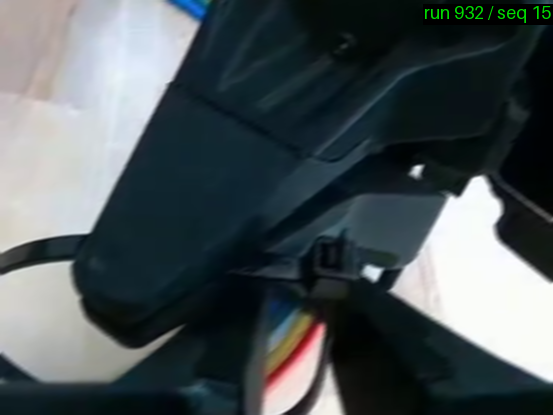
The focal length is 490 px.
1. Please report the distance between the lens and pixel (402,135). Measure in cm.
9.9
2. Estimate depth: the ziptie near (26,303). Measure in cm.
14.9
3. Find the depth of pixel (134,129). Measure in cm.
19.3
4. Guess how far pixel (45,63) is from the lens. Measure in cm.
18.7
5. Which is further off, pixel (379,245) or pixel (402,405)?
pixel (379,245)
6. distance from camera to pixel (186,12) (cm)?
23.3
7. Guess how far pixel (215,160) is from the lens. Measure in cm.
9.1
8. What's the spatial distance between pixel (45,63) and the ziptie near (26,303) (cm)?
9.5
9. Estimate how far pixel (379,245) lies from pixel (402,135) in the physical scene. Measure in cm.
3.8
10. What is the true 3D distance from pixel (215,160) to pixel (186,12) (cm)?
16.9
